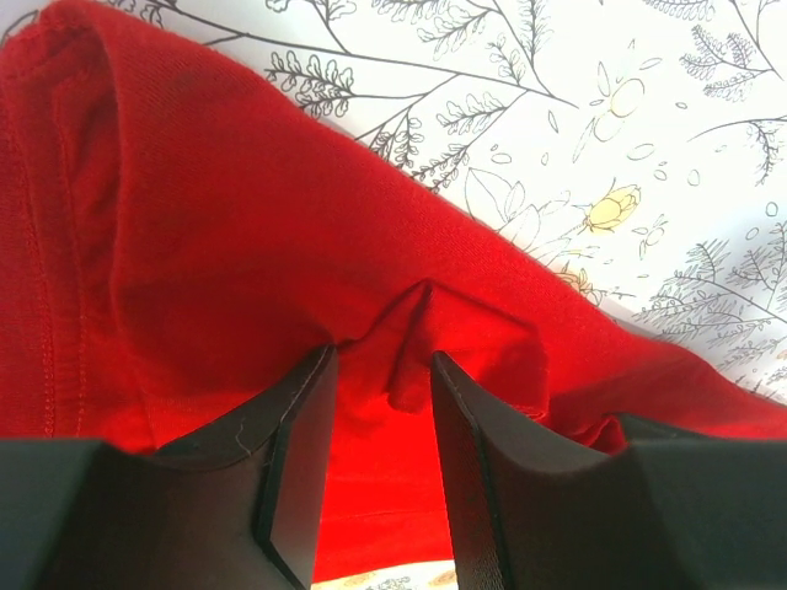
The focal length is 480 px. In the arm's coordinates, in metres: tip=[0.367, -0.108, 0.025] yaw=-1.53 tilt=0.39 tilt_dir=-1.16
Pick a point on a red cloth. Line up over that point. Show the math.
Red cloth: at (194, 234)
Going straight down, the gripper lands at: (377, 352)
Offset right in the image: about -0.041 m
Offset up in the image: about 0.057 m
Image right, in the arm's axes = (cos(yaw), sin(yaw)) = (cos(-1.53), sin(-1.53)) = (0.041, -0.999)
Image up, in the arm's axes = (-sin(yaw), cos(yaw)) = (0.999, 0.041)
Move = offset right * image right + offset up * image up = -0.041 * (0.041, -0.999) + 0.057 * (0.999, 0.041) = (0.055, 0.043) m
New position = tip + move = (0.367, -0.108) + (0.055, 0.043) = (0.422, -0.065) m
Distance to move = sqrt(0.055^2 + 0.043^2) = 0.070 m
Already lined up (within 0.02 m)? 0.070 >= 0.02, so no
